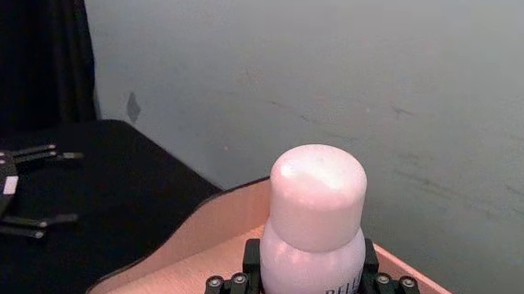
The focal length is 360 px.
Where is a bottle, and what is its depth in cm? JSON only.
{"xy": [311, 245], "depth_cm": 12.2}
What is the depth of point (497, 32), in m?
0.272
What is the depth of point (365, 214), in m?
0.404
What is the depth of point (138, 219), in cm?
51.1
